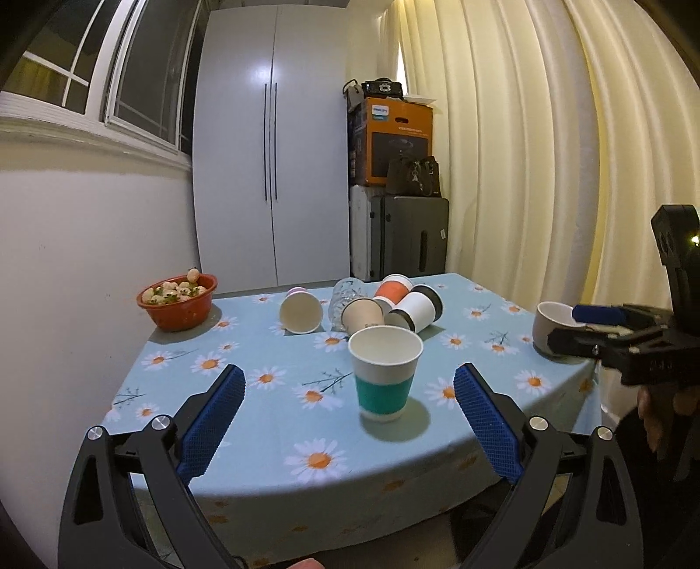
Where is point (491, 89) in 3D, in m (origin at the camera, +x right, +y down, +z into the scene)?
(0.656, -0.956, 0.871)

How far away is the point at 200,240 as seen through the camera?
1.51m

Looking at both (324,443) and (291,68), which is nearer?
(324,443)

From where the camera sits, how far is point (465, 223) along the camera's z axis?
4.268ft

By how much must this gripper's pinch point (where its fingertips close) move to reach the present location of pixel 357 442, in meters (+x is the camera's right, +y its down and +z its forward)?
(0.006, 0.119, 0.119)

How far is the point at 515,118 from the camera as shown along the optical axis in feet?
2.69

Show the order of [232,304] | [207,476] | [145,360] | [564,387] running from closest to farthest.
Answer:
[207,476] → [564,387] → [145,360] → [232,304]

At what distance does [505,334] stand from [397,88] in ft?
4.97

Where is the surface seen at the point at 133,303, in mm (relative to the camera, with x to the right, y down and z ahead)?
(-777, 40, 736)

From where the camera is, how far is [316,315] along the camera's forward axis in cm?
46.4

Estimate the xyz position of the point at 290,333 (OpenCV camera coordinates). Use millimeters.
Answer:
(-107, 71, 467)

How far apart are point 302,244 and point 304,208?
0.24 m

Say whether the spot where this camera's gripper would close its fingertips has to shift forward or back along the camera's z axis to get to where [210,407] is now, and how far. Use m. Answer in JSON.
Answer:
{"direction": "back", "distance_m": 0.053}

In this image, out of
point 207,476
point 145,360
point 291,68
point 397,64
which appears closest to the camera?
point 207,476

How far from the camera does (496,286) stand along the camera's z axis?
1185mm

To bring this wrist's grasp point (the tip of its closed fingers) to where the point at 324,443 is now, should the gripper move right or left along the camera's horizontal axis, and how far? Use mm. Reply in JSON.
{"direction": "left", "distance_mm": 27}

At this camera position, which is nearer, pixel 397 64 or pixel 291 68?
pixel 291 68

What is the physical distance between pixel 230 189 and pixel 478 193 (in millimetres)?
1405

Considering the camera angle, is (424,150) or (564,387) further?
(424,150)

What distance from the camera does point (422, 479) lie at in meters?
0.24

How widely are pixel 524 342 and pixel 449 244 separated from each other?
3.619ft

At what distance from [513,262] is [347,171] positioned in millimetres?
1157

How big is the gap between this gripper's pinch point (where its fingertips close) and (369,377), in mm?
128

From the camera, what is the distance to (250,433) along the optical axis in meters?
0.25

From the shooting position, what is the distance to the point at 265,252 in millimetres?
1669

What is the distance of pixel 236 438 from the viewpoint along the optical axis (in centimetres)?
24.3

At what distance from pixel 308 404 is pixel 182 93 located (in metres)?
1.77
